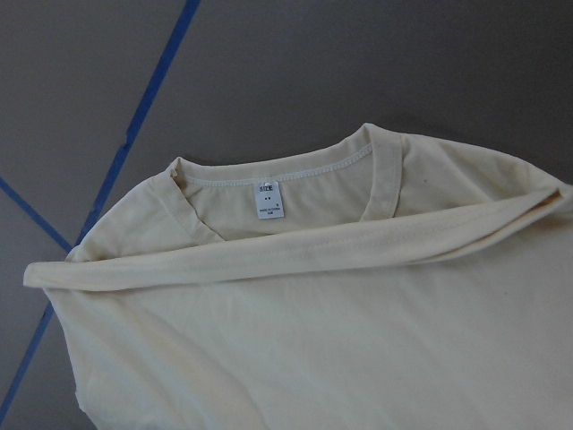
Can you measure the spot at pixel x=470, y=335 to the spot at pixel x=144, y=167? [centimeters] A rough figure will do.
27 centimeters

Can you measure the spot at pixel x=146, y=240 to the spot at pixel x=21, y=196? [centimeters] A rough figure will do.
16 centimeters

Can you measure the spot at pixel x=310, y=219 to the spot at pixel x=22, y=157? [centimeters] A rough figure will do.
29 centimeters

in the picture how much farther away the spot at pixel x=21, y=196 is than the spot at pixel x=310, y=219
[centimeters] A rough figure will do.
11 centimeters

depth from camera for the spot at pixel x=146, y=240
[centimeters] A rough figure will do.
34 centimeters

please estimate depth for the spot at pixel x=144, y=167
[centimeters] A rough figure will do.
34 centimeters

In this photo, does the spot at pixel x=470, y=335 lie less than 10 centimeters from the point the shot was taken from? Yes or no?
no

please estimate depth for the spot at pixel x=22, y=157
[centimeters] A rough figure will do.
39 centimeters

